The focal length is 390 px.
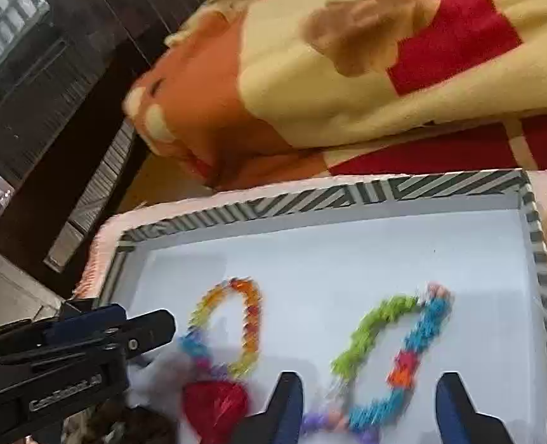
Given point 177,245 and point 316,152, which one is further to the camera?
point 177,245

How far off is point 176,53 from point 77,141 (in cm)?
24.1

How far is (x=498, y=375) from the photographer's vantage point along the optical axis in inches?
6.33

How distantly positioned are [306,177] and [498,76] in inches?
5.99

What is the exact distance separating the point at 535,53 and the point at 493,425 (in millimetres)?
200

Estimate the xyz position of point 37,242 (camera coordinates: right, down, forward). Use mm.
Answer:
(-314, 13, 448)

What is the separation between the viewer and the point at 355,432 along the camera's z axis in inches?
7.05

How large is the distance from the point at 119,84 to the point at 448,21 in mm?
548

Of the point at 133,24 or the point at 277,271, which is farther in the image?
the point at 133,24

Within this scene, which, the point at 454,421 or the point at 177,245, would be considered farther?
the point at 177,245

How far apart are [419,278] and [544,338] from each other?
0.083 meters

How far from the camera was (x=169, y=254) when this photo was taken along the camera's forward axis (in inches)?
13.54

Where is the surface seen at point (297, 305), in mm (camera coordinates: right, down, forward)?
(15, 53, 247)

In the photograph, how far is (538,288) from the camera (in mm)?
160

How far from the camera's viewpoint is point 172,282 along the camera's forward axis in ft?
1.055

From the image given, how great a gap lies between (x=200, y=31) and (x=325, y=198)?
238 millimetres

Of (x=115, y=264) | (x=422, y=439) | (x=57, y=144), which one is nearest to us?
(x=422, y=439)

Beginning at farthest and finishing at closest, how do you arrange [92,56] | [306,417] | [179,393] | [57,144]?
[92,56] → [57,144] → [179,393] → [306,417]

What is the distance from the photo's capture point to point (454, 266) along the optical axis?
208mm

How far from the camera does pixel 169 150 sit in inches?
12.92

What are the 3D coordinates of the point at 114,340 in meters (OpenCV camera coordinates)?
(-0.071, 0.047, 0.155)

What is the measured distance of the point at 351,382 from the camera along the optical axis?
0.653 feet

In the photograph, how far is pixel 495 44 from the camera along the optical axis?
19.2 centimetres
